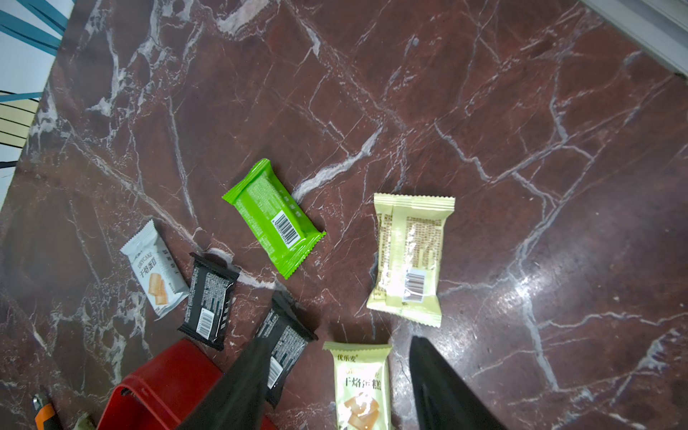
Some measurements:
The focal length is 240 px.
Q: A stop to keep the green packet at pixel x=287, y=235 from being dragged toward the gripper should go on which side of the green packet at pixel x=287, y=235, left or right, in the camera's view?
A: right
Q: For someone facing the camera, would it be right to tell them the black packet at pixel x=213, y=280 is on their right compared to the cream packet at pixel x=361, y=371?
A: yes
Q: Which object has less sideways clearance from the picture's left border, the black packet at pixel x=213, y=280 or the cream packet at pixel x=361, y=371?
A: the black packet
